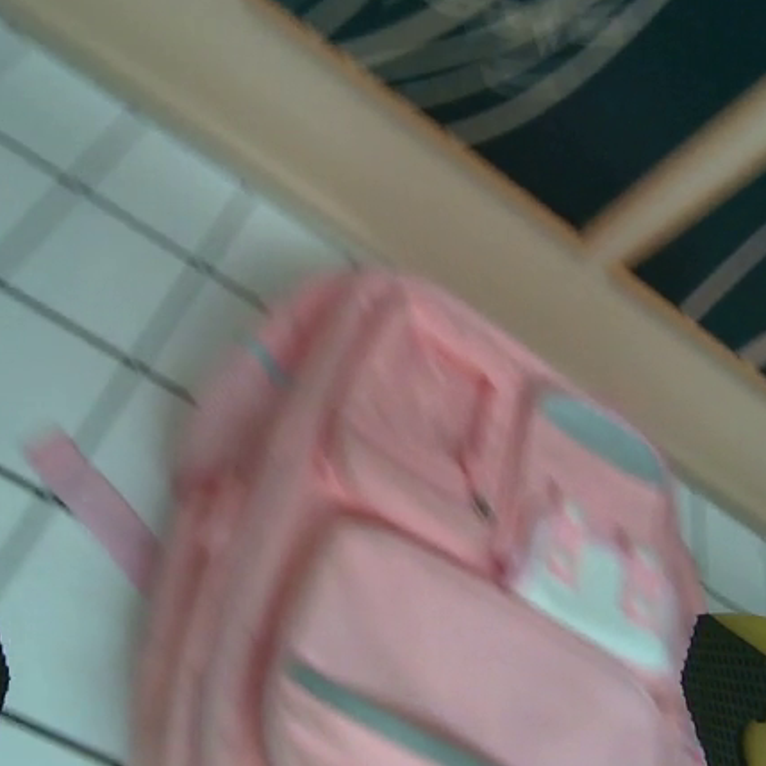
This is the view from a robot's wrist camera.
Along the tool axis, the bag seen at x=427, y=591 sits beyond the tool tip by 201 millimeters.
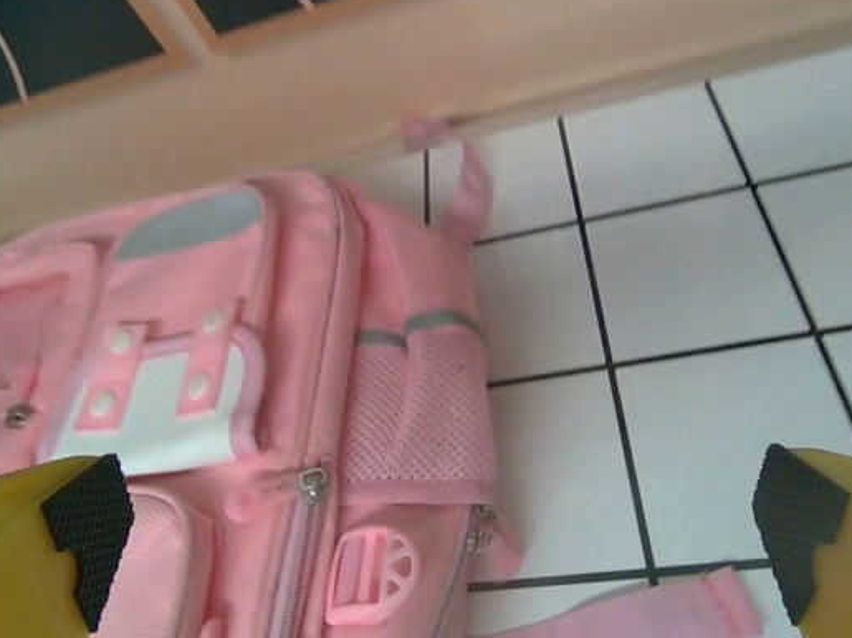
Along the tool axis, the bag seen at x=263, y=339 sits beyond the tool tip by 184 millimeters.
